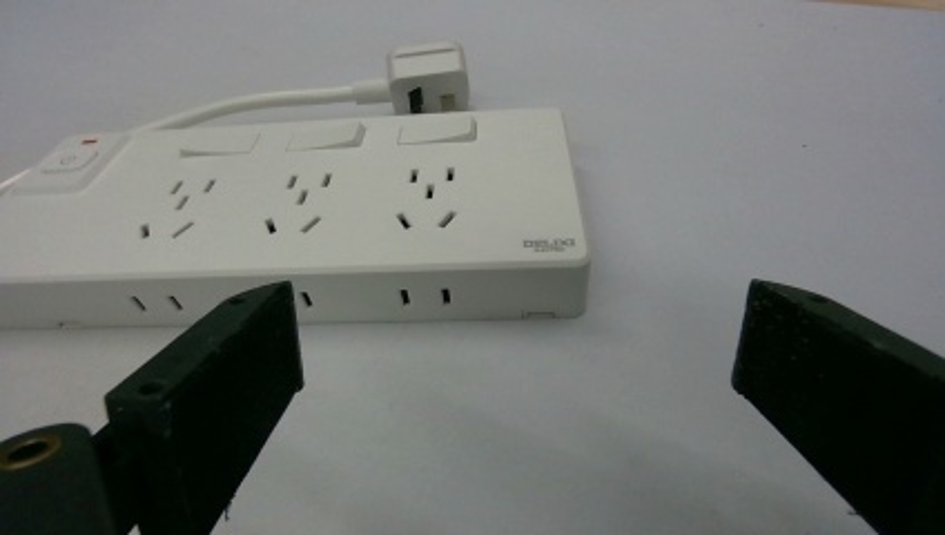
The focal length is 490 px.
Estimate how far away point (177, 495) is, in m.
0.061
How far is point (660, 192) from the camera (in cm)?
19.1
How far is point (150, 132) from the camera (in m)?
0.203
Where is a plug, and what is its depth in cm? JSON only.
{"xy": [429, 79], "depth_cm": 21.2}
